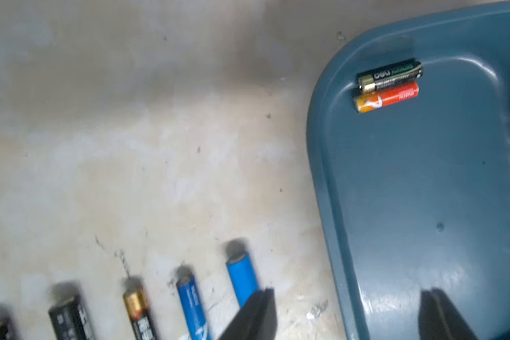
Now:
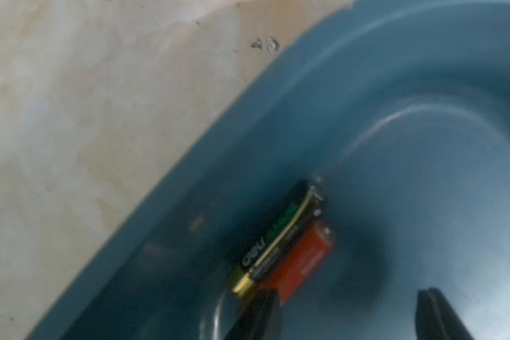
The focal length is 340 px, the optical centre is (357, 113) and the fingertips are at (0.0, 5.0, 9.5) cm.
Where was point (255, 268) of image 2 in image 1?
[379, 83]
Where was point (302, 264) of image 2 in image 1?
[401, 93]
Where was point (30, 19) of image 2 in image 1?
out of view
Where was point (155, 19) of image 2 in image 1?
out of view
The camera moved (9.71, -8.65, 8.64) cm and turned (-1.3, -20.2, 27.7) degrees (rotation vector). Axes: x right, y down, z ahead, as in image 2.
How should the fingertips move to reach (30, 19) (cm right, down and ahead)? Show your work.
Match in image 1: out of view, so can't triangulate
Estimated depth ≈ 14.1 cm
Right of the camera ≈ -13.6 cm
Down from the camera ≈ -3.7 cm
From the fingertips = (right, down, depth) - fingertips = (-13.6, -3.7, 14.1) - (0.0, 5.0, 9.5) = (-13.6, -8.7, 4.6) cm
Between the fingers? no
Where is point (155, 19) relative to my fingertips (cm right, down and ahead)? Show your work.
Match in image 1: out of view, so can't triangulate
Estimated depth ≈ 13.4 cm
Right of the camera ≈ -7.9 cm
Down from the camera ≈ -3.5 cm
From the fingertips = (right, down, depth) - fingertips = (-7.9, -3.5, 13.4) - (0.0, 5.0, 9.5) = (-7.9, -8.5, 3.9) cm
Between the fingers? no
